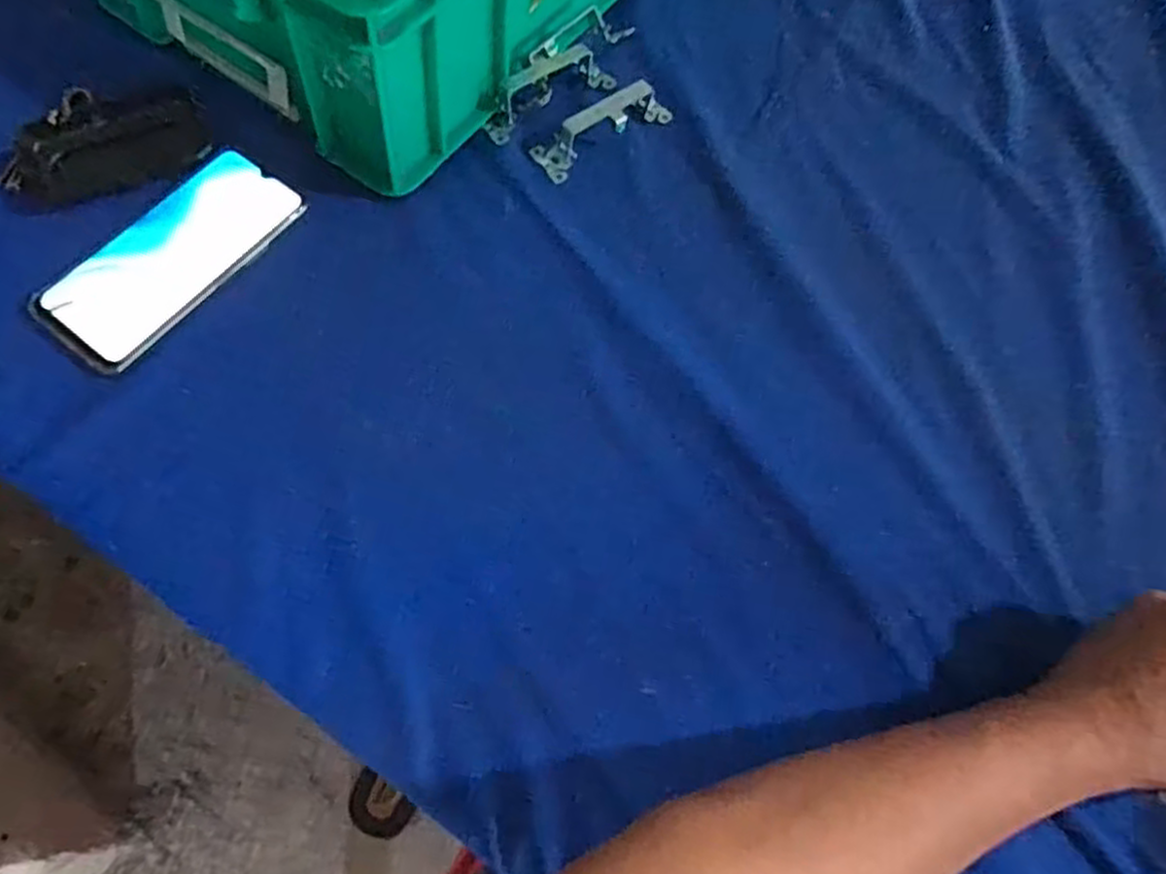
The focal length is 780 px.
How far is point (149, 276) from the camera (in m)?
0.475
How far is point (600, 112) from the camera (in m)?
0.517
